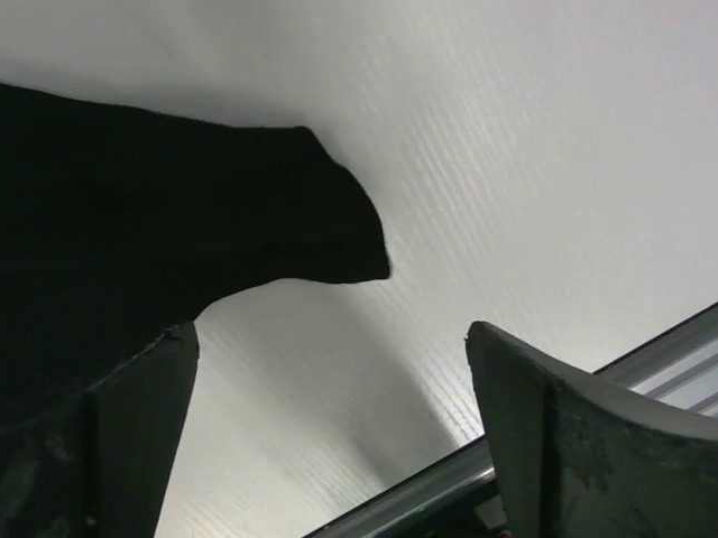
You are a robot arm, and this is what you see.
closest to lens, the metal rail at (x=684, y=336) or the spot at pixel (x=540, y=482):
spot at pixel (x=540, y=482)
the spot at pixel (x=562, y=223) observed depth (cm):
24.5
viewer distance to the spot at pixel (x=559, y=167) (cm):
23.3
